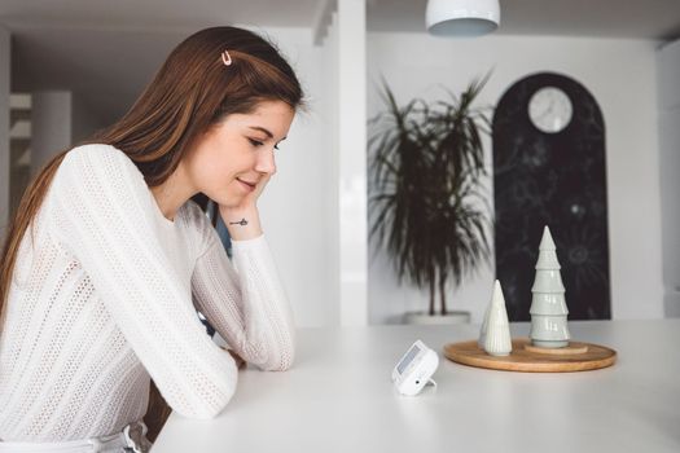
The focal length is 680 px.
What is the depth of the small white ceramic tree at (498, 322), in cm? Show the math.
Edge pixels: (496, 279), (500, 356)
Real size: about 16.6 cm
Size in the image = sqrt((500 - 496)^2 + (356 - 279)^2) = 77 px
Depth = focal length * real size / size in the image = 680 * 16.6 / 77 = 146.6 cm
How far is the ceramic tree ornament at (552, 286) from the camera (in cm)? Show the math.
Edge pixels: (546, 225), (550, 348)
Real size: about 27.0 cm
Size in the image = sqrt((550 - 546)^2 + (348 - 225)^2) = 123 px
Depth = focal length * real size / size in the image = 680 * 27.0 / 123 = 149.3 cm
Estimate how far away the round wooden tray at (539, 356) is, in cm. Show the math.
Edge pixels: (444, 349), (616, 361)
Real size: about 35.8 cm
Size in the image = sqrt((616 - 444)^2 + (361 - 349)^2) = 172 px
Depth = focal length * real size / size in the image = 680 * 35.8 / 172 = 141.5 cm
